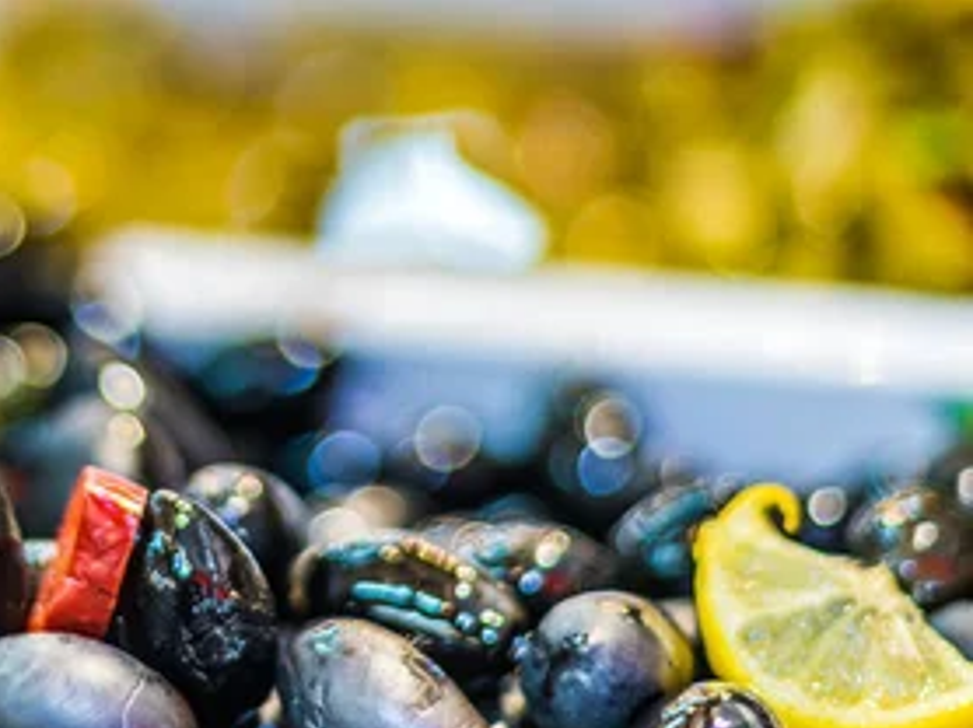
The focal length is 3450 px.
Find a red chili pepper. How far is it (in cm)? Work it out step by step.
Location: (89, 554)
Edge pixels: (64, 631), (117, 477)
Size in the image = sqrt((117 - 64)**2 + (631 - 477)**2) = 163 px
Physical size ~ 1.5 cm
Distance = focal length * physical size / size in the image = 3450 * 1.5 / 163 = 31.7 cm
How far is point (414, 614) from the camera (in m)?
0.33
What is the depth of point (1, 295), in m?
0.48
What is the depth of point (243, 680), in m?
0.33
